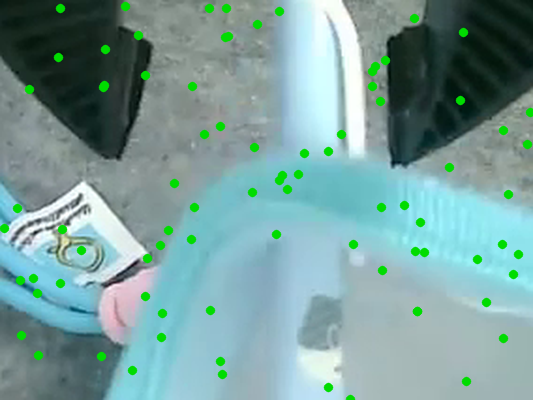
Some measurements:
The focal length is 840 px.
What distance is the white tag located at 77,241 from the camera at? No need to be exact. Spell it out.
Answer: twenty-two centimetres
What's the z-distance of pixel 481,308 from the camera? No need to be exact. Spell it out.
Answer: twenty-one centimetres
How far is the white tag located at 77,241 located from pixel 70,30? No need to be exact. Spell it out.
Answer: thirteen centimetres
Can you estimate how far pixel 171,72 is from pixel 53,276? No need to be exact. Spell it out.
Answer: seven centimetres
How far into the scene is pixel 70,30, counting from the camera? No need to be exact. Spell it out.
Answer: ten centimetres
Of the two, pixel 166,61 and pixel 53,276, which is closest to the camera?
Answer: pixel 53,276
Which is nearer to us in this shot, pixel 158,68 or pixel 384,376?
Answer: pixel 384,376
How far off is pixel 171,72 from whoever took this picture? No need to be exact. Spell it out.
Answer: twenty-five centimetres
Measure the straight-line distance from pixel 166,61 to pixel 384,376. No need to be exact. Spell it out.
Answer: eleven centimetres
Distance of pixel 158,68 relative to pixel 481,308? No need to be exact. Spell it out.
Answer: eleven centimetres
